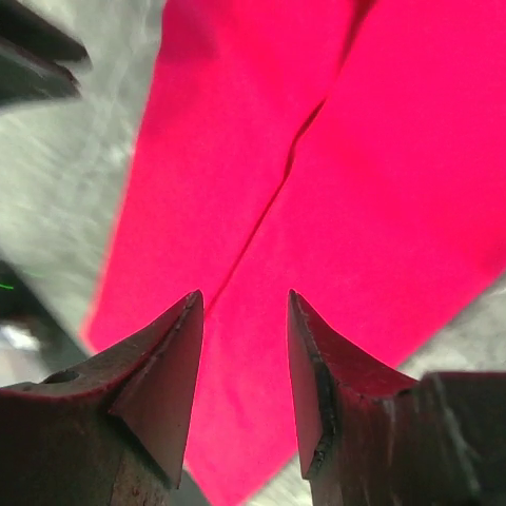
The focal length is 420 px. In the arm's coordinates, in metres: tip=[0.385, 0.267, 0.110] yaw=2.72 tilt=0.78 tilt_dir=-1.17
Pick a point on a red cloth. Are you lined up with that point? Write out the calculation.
Red cloth: pixel (384, 200)
Going straight down, the gripper lands at: (351, 234)
Offset right in the picture ≈ 0.016 m
Offset up in the picture ≈ 0.021 m
Picture right, in the arm's axes = (cos(yaw), sin(yaw)) = (cos(2.72), sin(2.72)) = (-0.912, 0.409)
Picture up, in the arm's axes = (-sin(yaw), cos(yaw)) = (-0.409, -0.912)
Move = offset right * picture right + offset up * picture up = 0.016 * (-0.912, 0.409) + 0.021 * (-0.409, -0.912) = (-0.023, -0.013) m
Target = tip + move = (0.385, 0.267) + (-0.023, -0.013) = (0.362, 0.254) m
Distance to move = sqrt((-0.023)^2 + (-0.013)^2) = 0.026 m
Lined up (within 0.02 m)? 0.026 >= 0.02, so no
